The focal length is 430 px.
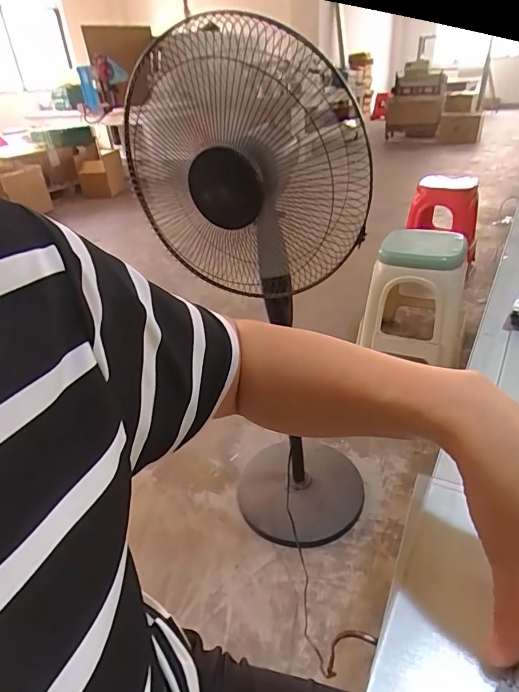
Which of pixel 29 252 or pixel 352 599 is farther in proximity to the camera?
pixel 352 599

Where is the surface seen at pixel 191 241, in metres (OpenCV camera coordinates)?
(-0.119, -0.184, 0.761)

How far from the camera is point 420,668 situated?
0.229 m

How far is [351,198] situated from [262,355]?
427mm

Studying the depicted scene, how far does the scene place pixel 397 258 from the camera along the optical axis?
4.744 ft

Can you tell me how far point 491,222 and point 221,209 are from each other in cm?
225.1

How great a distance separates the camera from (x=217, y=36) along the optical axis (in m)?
0.602

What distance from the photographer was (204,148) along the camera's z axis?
0.661m

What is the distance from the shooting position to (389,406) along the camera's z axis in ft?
0.856

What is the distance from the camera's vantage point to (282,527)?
1.116 metres

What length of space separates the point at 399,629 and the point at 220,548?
3.189 ft

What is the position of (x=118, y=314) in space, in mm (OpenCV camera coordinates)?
(-76, -17, 234)

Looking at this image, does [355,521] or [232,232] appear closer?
[232,232]

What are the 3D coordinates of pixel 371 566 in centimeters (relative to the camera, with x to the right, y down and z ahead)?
(27.4, 53.7, 105.7)

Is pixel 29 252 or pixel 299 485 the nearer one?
pixel 29 252

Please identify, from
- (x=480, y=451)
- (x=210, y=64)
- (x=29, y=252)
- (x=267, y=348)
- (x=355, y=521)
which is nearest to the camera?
(x=29, y=252)

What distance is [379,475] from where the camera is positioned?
1275 millimetres

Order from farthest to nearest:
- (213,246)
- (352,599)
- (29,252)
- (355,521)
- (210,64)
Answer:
1. (355,521)
2. (352,599)
3. (213,246)
4. (210,64)
5. (29,252)

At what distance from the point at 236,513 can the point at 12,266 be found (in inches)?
44.36

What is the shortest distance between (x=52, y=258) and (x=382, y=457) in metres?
1.272

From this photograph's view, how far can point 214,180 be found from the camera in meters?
0.676

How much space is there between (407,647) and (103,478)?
187 millimetres

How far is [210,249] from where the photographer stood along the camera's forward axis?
0.734 m
